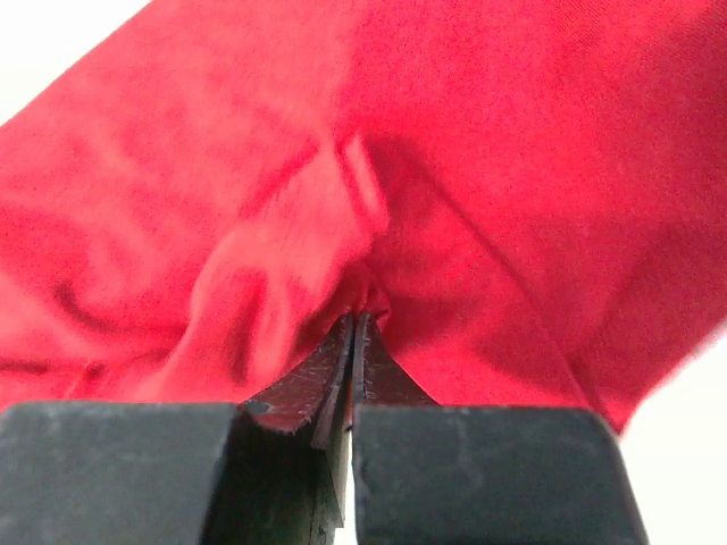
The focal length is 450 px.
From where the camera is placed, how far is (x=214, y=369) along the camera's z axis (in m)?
0.154

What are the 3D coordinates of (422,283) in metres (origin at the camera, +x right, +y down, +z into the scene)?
(0.017, 0.004, 0.151)

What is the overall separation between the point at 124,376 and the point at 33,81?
0.386 ft

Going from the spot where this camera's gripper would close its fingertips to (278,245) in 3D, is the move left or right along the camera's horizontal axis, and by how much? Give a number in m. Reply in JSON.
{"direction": "left", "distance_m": 0.026}

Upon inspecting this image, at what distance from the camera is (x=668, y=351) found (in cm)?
15.1

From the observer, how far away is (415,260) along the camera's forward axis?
5.84 inches

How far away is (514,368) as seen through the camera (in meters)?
0.157

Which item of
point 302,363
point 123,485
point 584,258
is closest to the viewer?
point 123,485

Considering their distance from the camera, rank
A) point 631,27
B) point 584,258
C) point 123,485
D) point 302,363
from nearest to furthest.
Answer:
1. point 123,485
2. point 302,363
3. point 631,27
4. point 584,258

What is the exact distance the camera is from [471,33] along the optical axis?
0.129m

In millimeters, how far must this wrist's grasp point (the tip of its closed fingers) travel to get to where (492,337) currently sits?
47

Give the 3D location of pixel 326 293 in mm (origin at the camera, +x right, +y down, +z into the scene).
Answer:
(-15, 7, 143)

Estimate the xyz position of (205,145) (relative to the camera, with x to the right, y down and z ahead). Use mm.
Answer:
(-58, -43, 154)

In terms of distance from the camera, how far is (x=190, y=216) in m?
0.161

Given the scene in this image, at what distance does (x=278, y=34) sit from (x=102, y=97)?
7.1 cm

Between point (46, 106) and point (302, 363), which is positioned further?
point (46, 106)

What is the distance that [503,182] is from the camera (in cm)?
14.2

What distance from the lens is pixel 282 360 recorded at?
0.149 m

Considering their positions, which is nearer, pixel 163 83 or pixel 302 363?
pixel 302 363

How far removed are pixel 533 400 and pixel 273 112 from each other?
0.439 feet

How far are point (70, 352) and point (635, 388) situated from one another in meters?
0.215

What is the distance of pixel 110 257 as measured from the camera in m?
0.168

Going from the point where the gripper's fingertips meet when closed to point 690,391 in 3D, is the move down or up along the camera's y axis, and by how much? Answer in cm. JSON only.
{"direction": "down", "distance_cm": 2.4}

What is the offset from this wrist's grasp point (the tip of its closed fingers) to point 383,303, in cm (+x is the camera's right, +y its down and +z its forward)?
(0.9, -0.7, 0.4)

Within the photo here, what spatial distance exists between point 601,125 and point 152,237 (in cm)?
15.6

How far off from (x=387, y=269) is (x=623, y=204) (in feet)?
0.252

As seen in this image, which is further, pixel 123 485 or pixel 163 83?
pixel 163 83
